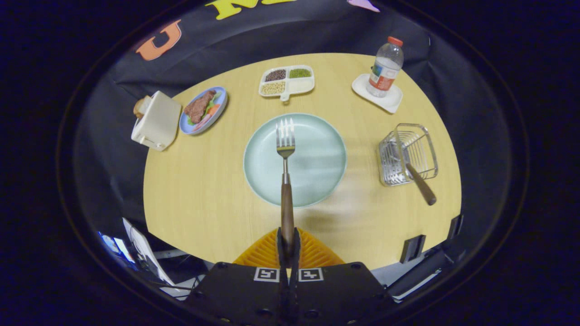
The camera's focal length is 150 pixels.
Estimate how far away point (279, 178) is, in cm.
27.7
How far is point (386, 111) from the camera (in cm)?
29.2
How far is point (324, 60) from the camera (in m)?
0.383
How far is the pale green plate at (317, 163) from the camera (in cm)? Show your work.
True size ~ 19.9 cm
Edges: (244, 152), (345, 167)
Size in pixels = sqrt((345 - 244)**2 + (167 - 152)**2) = 102 px
Depth = focal length * true size / size in pixels = 150 * 19.9 / 102 = 29.3 cm
